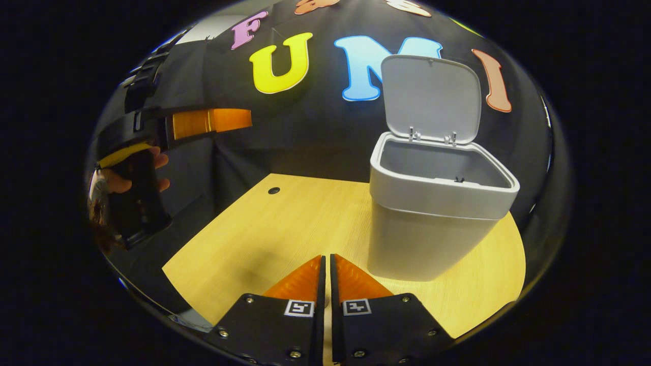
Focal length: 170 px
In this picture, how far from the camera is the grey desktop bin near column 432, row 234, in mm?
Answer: 181
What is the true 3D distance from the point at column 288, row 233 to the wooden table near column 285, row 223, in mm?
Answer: 46
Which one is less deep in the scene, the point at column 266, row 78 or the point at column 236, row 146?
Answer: point at column 266, row 78
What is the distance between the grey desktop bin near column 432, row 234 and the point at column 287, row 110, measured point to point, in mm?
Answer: 604
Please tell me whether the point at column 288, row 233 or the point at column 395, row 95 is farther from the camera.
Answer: point at column 288, row 233
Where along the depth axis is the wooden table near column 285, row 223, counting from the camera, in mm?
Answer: 481
